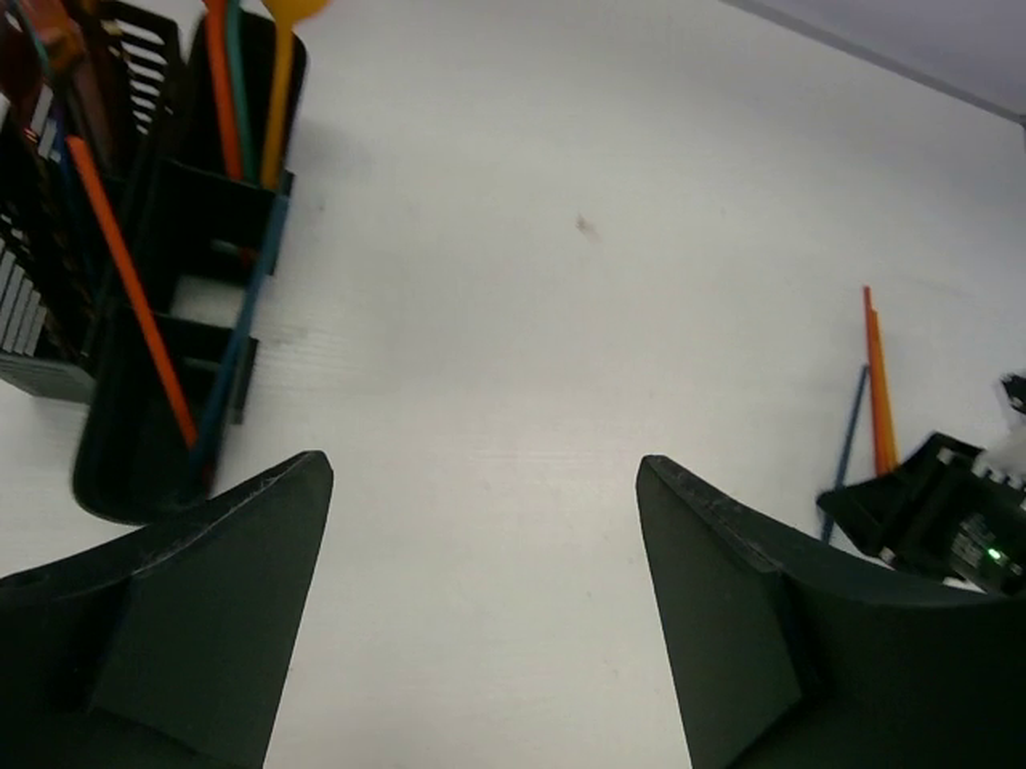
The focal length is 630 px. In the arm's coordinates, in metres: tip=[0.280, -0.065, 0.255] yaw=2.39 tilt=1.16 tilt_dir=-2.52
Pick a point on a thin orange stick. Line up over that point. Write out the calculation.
Thin orange stick: at (84, 159)
Going straight down, the gripper lands at: (330, 510)
Gap right in the picture ≈ -0.111 m
Gap up in the picture ≈ 0.104 m
Picture right, in the arm's axes = (cos(yaw), sin(yaw)) = (cos(2.39), sin(2.39)) = (-0.731, 0.683)
Picture up, in the arm's axes = (-sin(yaw), cos(yaw)) = (-0.683, -0.731)
Move = gap right × picture right + gap up × picture up = -0.111 × (-0.731, 0.683) + 0.104 × (-0.683, -0.731) = (0.010, -0.152) m
Target = tip + move = (0.280, -0.065) + (0.010, -0.152) = (0.290, -0.217) m
Length of the move = √(0.010² + (-0.152)²) = 0.152 m
Lined up to begin with (within 0.02 m)? 0.152 ≥ 0.02, so no
